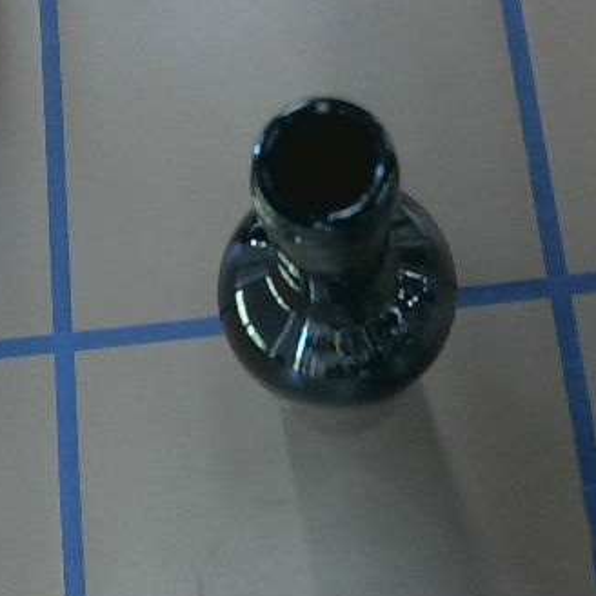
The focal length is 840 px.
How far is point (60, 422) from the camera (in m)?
0.408
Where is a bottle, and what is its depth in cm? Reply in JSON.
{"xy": [337, 278], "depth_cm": 19.6}
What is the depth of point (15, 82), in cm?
44.6
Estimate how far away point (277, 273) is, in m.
0.237
